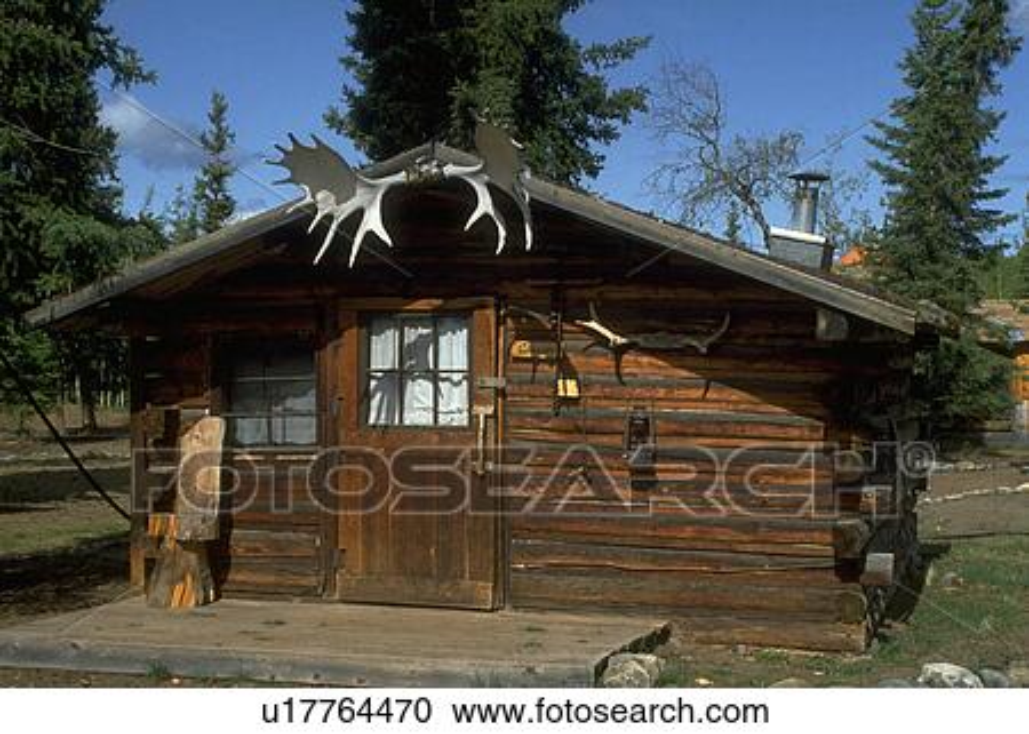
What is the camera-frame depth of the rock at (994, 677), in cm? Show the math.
Opposite edges: (979, 677), (1010, 677)
Actual size across the line of sight ≈ 19.9 cm
Apparent size = 1010 − 979 = 31 px
Focal length ≈ 1170 px
Distance = focal length × actual size / apparent size = 1170 × 19.9 / 31 = 751.1 cm
